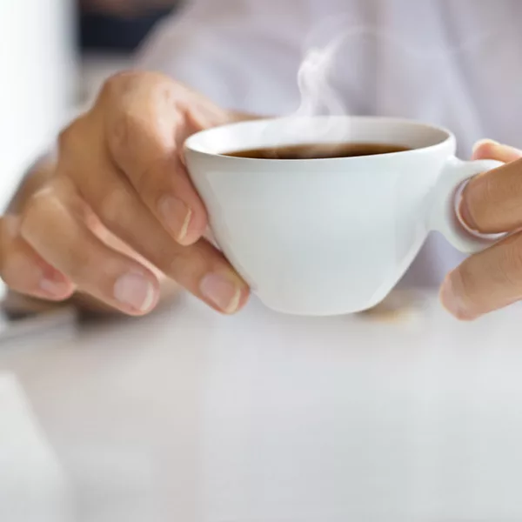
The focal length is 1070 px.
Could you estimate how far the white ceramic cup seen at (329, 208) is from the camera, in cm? 33.1 cm
